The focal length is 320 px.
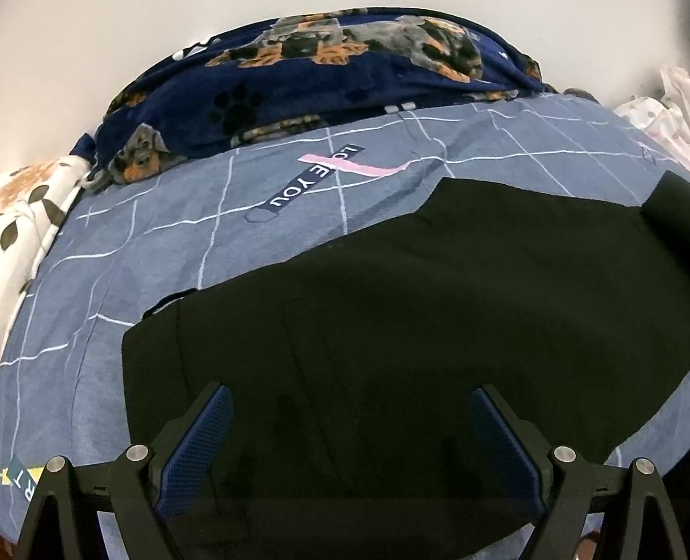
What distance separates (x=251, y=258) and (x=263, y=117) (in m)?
0.24

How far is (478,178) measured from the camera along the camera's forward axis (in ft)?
0.98

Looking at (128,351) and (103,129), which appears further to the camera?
(103,129)

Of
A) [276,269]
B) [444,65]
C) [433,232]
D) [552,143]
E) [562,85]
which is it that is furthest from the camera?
[562,85]

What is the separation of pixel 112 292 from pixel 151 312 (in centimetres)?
7.8

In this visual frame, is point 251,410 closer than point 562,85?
Yes

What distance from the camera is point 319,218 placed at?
27.3 centimetres

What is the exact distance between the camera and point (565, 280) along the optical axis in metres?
0.19

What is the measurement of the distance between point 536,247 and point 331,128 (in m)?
0.31

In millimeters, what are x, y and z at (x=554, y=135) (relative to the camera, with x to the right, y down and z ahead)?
(307, -218, 368)

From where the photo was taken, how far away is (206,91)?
359 millimetres

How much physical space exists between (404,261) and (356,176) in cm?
14.9

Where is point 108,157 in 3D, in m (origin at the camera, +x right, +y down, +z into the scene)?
(-0.399, -0.213, 0.406)

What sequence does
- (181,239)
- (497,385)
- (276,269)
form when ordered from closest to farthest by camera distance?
(497,385)
(276,269)
(181,239)

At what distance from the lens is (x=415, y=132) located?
1.213ft

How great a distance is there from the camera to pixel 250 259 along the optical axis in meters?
0.25

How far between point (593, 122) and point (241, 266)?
2.174ft

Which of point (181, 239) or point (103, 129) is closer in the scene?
point (181, 239)

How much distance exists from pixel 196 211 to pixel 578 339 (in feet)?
1.16

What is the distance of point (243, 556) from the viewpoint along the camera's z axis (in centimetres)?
9.2

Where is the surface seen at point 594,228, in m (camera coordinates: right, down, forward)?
(0.221, -0.049, 0.220)

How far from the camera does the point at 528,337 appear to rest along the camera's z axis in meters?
0.16

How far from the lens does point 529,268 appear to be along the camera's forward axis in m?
0.20
